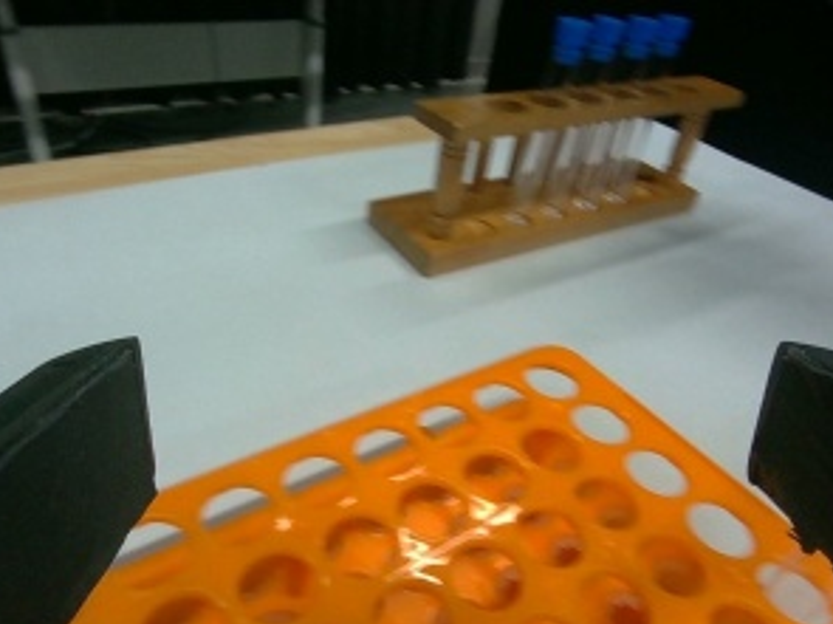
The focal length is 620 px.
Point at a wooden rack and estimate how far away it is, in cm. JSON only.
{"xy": [461, 224], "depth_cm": 36.1}
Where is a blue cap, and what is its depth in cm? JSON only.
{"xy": [676, 32], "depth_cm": 35.7}
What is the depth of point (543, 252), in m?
0.377
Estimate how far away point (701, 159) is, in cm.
53.6
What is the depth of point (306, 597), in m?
0.143
